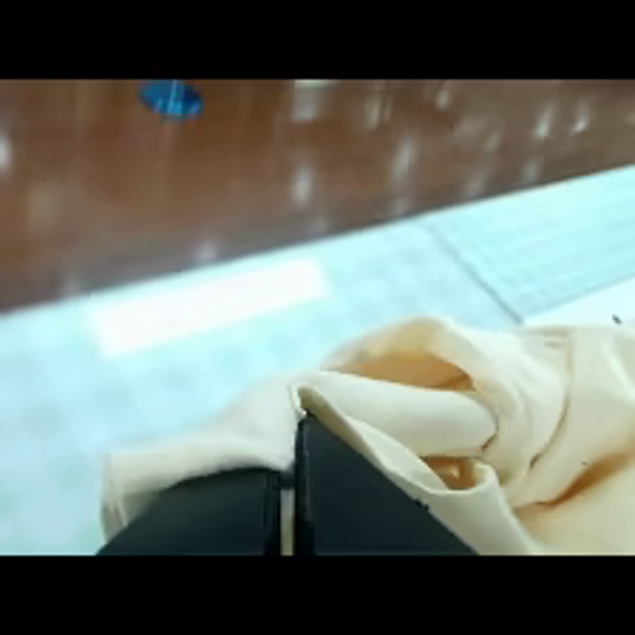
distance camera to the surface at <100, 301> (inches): 33
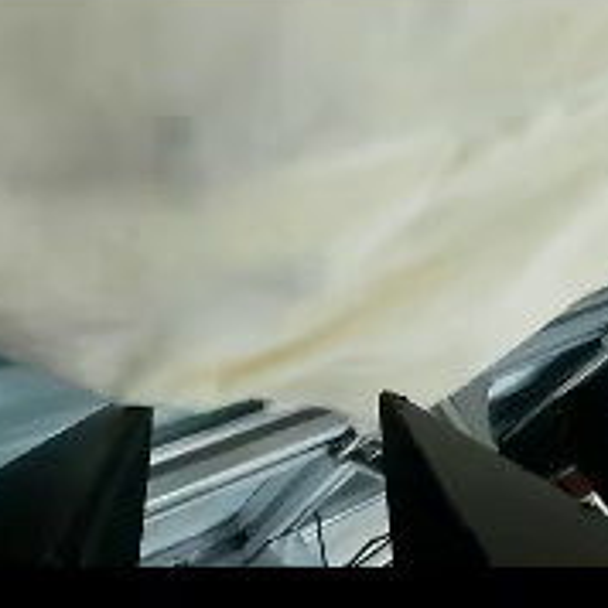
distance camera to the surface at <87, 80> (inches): 4
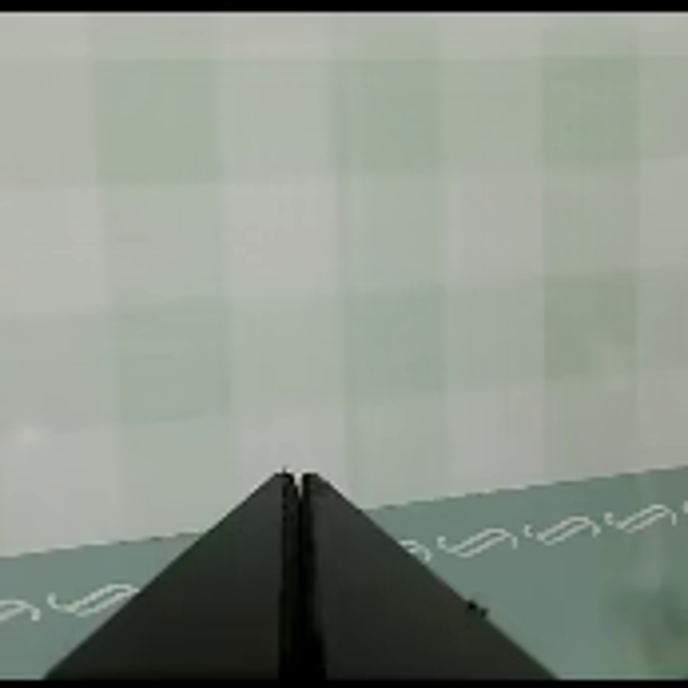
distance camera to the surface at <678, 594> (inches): 15
